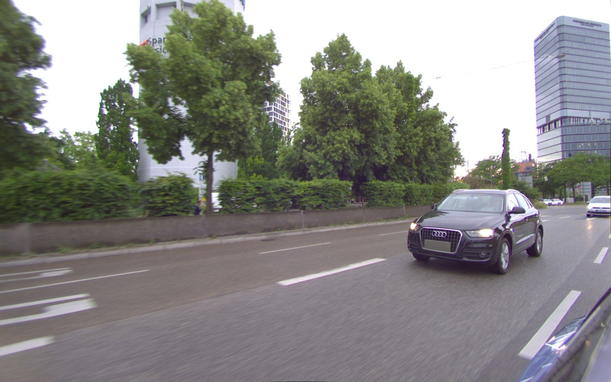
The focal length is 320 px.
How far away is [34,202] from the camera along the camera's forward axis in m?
9.08

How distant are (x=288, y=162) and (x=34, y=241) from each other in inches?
618

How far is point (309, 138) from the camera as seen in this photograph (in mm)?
22398

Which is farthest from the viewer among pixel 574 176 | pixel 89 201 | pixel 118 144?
pixel 574 176

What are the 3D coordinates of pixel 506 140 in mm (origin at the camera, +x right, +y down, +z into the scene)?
(31794, -7060, 49081)

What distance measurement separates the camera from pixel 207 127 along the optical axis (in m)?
13.4

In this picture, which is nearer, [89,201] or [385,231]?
[89,201]

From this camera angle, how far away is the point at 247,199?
568 inches

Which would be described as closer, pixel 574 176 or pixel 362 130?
pixel 362 130

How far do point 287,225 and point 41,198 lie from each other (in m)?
8.81

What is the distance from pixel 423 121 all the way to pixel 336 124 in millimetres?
10197

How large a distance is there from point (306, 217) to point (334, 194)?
298 cm

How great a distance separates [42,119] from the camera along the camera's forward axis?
40.4 feet

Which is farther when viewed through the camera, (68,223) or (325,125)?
(325,125)

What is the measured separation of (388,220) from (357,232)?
6.76 metres

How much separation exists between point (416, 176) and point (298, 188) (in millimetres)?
14860

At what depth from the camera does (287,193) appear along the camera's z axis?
15872 mm

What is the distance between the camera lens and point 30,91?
1010cm

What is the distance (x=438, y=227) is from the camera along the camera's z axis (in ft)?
20.5

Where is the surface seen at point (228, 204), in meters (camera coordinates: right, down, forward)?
(-3.10, 0.70, 13.34)

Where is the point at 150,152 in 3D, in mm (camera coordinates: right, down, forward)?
(-6612, -1484, 13841)

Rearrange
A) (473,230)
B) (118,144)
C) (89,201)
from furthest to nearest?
(118,144)
(89,201)
(473,230)

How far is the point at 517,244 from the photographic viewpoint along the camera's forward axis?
250 inches
